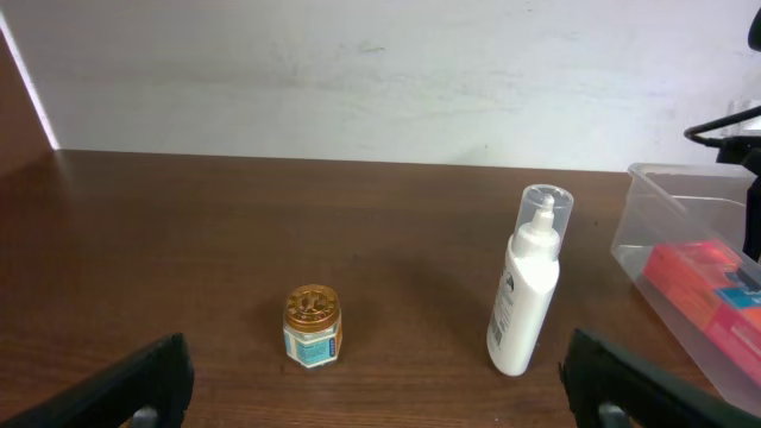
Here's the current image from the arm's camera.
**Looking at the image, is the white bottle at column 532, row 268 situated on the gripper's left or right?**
right

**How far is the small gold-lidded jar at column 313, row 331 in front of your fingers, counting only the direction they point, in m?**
0.133 metres

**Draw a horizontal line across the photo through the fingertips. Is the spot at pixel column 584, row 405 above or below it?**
below

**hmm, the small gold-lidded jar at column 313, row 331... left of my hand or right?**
left

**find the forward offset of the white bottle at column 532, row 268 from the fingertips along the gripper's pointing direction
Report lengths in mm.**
130 millimetres

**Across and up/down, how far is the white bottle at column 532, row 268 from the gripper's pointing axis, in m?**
right: 0.093 metres / down: 0.062 metres

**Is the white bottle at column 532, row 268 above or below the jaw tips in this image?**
above

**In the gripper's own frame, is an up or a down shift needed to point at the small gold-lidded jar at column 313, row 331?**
down

